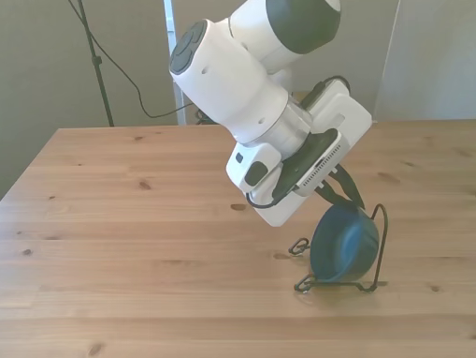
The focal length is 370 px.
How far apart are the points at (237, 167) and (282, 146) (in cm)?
6.7
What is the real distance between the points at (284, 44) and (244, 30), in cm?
5.2
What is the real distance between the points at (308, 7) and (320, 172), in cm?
21.1
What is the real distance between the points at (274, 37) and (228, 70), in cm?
7.5
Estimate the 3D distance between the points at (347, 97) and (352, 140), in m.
0.06
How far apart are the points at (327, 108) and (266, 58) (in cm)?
10.0
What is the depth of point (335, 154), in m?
0.49
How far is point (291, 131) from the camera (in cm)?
43.6
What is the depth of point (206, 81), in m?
0.40
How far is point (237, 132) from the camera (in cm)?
44.4
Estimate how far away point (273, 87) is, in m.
0.43
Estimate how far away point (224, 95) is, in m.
0.40
